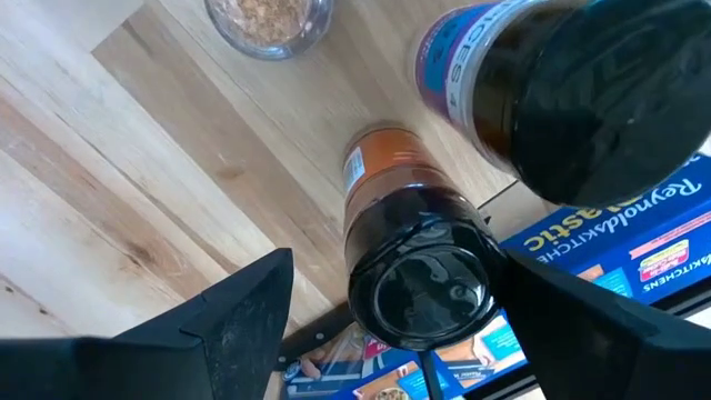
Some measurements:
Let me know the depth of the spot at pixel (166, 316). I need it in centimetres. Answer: Approximately 6.5 cm.
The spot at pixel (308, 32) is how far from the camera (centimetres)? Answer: The depth is 11.2 cm.
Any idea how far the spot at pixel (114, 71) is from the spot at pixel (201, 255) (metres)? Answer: roughly 0.128 m
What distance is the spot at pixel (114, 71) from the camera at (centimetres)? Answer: I'd say 20.2 cm.
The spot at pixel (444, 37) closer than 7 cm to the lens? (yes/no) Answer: no
